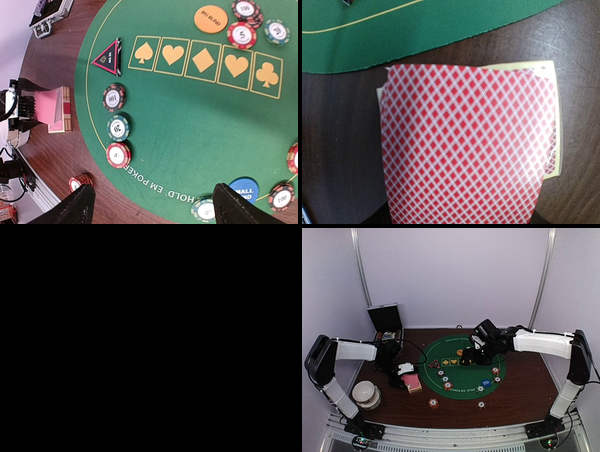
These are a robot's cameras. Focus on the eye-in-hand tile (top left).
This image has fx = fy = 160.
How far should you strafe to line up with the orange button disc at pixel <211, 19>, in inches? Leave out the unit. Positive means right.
3.3
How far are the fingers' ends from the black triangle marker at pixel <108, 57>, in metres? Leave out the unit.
0.221
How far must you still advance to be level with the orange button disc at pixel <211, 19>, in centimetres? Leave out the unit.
16.5
